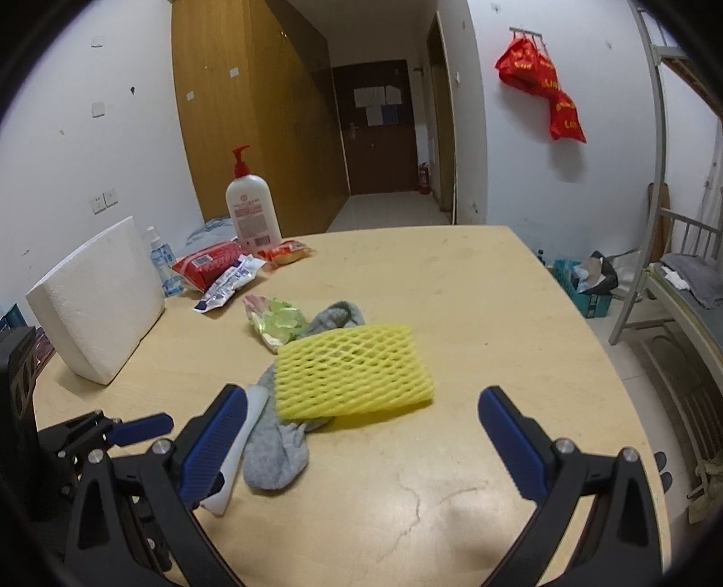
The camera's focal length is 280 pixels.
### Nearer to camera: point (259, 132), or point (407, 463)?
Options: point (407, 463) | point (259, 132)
point (407, 463)

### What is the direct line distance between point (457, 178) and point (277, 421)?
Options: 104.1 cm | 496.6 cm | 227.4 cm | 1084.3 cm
227.4 cm

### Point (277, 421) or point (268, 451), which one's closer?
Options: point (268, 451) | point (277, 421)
point (268, 451)

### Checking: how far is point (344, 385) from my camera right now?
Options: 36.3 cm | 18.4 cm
18.4 cm

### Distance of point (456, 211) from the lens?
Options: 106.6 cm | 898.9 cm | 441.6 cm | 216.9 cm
216.9 cm

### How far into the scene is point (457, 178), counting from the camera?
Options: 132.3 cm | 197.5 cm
197.5 cm

